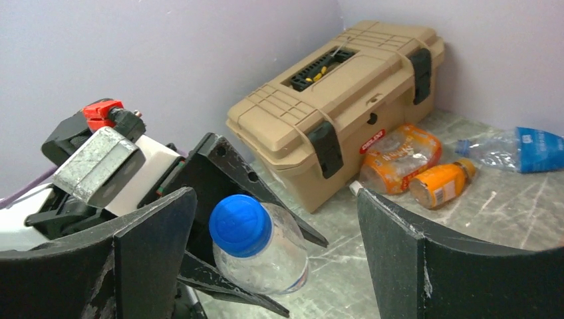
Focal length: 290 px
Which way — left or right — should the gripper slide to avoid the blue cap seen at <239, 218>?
Right
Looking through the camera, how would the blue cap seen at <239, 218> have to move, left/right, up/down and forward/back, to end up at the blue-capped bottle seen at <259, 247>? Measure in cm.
Right by 1.0 centimeters, then down by 1.6 centimeters, then forward by 0.4 centimeters
